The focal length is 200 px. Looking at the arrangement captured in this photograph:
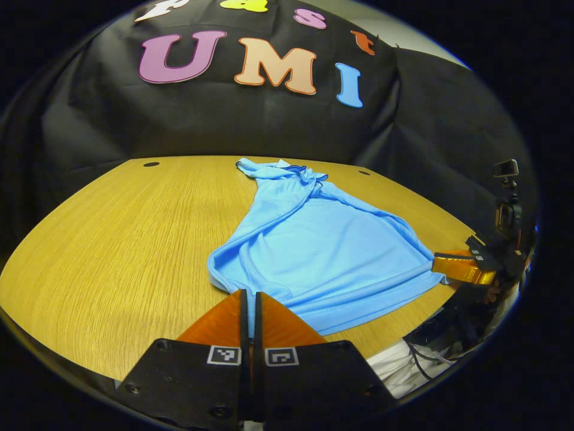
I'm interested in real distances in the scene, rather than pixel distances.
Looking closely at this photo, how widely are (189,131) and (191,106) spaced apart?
0.368ft

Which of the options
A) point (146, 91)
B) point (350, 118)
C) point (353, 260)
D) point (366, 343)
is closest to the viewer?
point (366, 343)

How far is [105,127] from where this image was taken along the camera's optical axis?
14.97 inches

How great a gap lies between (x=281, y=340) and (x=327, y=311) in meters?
0.080

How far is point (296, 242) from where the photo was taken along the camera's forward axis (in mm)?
236

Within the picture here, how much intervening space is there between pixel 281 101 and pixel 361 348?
0.792 meters

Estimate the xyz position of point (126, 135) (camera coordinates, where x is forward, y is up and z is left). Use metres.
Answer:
(0.451, 0.344, 0.561)

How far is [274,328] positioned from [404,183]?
1126mm

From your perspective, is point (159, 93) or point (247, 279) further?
point (159, 93)

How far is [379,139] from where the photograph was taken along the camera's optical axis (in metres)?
0.875

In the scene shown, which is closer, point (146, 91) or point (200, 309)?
point (200, 309)

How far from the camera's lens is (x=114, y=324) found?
0.080 meters

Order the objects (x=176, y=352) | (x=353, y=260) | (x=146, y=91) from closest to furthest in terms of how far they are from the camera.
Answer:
(x=176, y=352), (x=353, y=260), (x=146, y=91)

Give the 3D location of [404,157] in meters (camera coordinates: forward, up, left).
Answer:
(0.891, 0.364, -0.682)

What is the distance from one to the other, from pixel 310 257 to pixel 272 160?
0.561 m

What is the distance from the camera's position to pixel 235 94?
53.9 centimetres

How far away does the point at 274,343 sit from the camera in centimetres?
7.6

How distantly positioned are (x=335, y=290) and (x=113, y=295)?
0.698 feet

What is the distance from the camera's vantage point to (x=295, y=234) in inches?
9.93

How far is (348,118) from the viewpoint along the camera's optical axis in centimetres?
73.5

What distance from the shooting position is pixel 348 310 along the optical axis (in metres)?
0.149

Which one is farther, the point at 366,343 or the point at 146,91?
the point at 146,91

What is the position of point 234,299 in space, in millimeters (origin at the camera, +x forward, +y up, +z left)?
(120, -68, 36)
